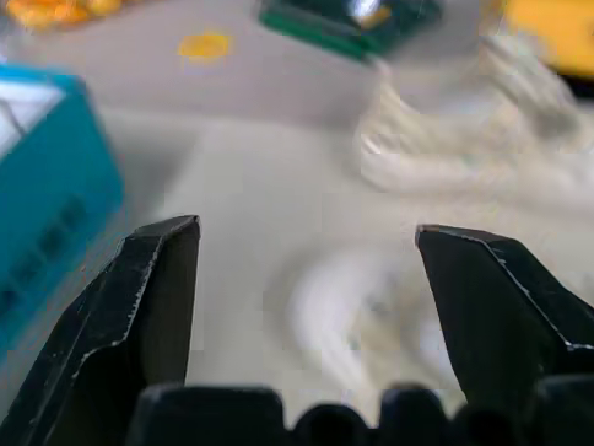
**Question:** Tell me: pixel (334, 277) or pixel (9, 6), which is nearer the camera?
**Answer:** Pixel (334, 277).

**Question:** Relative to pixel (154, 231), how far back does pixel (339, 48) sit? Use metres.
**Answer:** 0.327 m.

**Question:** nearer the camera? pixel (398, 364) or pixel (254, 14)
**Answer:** Pixel (398, 364).

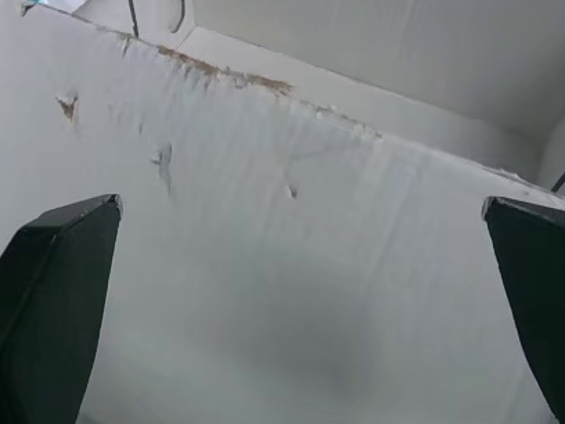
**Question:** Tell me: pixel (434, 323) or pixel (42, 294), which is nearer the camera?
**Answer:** Pixel (42, 294).

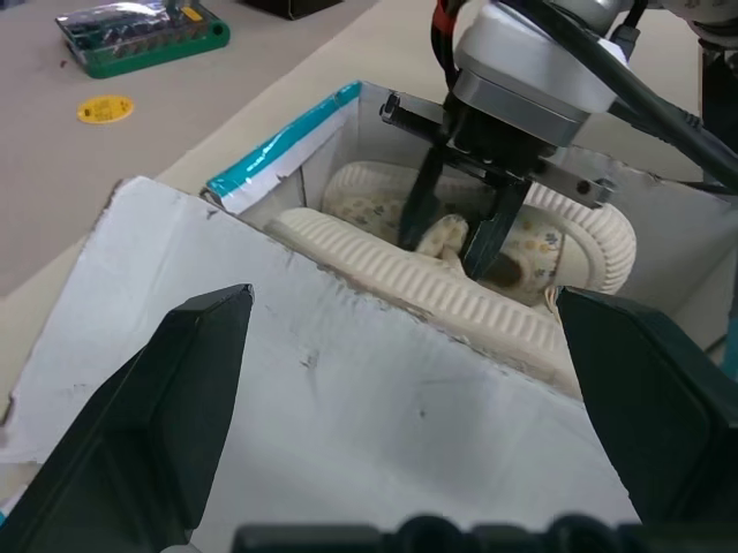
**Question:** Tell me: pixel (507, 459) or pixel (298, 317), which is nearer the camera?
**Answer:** Pixel (507, 459).

